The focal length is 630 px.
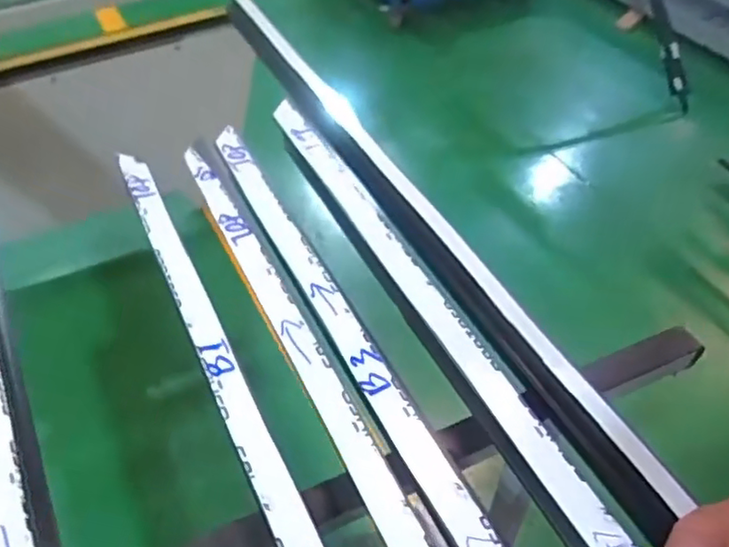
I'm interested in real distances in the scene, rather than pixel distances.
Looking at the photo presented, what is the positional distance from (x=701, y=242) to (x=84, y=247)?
6.820 ft

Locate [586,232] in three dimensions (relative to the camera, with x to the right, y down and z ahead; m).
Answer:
(0.693, -0.114, 2.071)

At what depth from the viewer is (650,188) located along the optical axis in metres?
2.251

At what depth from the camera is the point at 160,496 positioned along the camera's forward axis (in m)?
1.469

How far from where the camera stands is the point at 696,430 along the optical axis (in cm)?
142.0

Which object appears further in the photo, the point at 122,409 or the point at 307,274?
the point at 122,409

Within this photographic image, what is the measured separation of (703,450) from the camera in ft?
4.583

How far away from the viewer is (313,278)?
82.4cm

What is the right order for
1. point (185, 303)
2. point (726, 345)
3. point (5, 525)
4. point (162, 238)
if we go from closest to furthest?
point (5, 525)
point (185, 303)
point (162, 238)
point (726, 345)

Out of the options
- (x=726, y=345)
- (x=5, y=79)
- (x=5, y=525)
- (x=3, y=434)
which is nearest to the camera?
(x=5, y=525)

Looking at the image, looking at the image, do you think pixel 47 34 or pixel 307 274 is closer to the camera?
pixel 307 274

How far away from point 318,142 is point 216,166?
164mm

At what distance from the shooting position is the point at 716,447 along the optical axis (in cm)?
139.8

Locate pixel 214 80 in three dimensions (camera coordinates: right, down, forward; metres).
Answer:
(-0.485, -0.599, 2.080)

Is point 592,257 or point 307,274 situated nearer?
point 307,274

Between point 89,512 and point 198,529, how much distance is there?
0.857 feet

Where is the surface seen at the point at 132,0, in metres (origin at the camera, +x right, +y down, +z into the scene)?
(-0.658, -0.749, 1.848)

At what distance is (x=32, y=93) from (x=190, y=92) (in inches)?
18.47

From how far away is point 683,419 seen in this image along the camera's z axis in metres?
1.433

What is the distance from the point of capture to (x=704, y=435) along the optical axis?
1.413m

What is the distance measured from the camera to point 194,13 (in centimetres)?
191.4

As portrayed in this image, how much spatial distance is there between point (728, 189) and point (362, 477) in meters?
1.968

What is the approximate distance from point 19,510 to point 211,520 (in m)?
0.980
